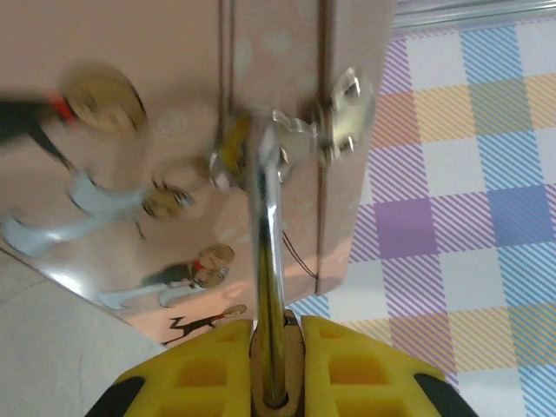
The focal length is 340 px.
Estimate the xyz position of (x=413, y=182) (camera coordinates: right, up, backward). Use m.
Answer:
(0.221, 0.044, -0.538)

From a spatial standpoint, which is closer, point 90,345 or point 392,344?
point 90,345

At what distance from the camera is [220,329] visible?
8.3cm

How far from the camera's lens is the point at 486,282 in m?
0.512

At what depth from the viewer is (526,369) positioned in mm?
495

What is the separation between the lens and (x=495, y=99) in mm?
544

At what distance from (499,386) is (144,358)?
51.4 centimetres

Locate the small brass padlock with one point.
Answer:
(276,360)

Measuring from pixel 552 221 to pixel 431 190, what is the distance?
0.613 feet

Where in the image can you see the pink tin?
(174, 113)

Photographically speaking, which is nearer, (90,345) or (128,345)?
(90,345)

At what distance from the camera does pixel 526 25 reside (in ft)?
1.815

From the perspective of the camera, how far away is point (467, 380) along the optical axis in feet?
1.634

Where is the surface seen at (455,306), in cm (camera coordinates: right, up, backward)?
(27.6, -14.6, -51.1)

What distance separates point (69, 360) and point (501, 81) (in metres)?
0.668

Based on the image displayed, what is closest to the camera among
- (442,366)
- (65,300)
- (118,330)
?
(65,300)

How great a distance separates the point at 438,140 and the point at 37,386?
1.874 feet

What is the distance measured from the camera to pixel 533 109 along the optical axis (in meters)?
0.538

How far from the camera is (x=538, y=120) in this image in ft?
1.759
